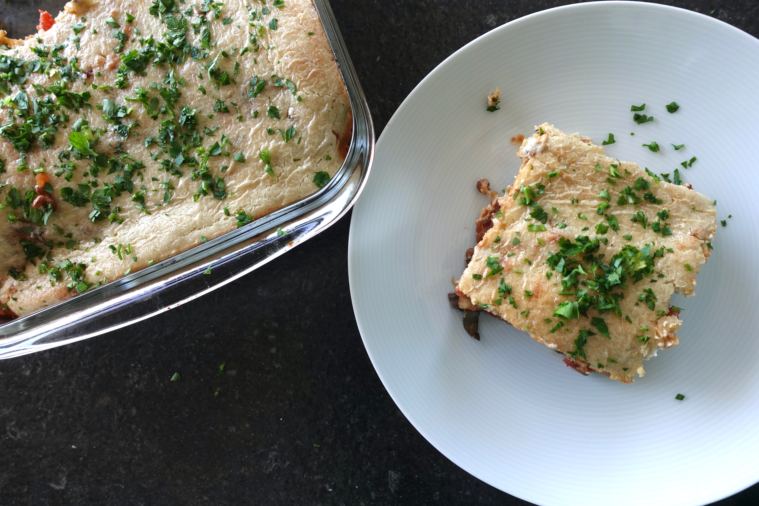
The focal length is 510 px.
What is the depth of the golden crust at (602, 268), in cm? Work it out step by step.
Edge pixels: (476, 229), (678, 328)
Physical size ≈ 12.4 cm
Size in pixels = sqrt((678 - 476)^2 + (328 - 229)^2) = 225 px
Depth = focal length * physical size / size in pixels = 510 * 12.4 / 225 = 28.1 cm
